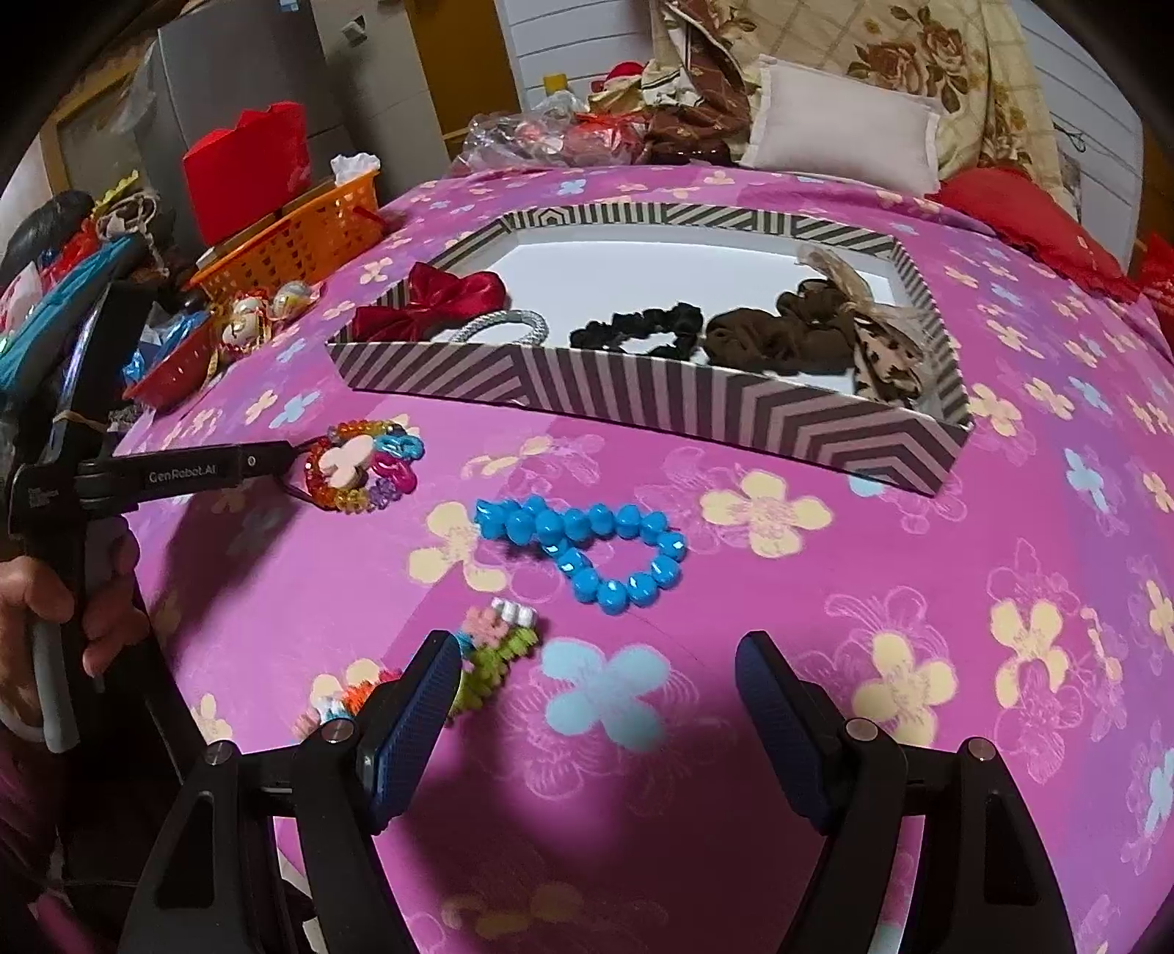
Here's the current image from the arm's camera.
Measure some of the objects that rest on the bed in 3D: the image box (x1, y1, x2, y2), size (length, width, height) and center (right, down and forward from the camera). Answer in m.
1. colorful flower bead bracelet: [473, 495, 687, 615], [0.066, 0.037, 0.017], [-0.001, 0.019, 0.147] m

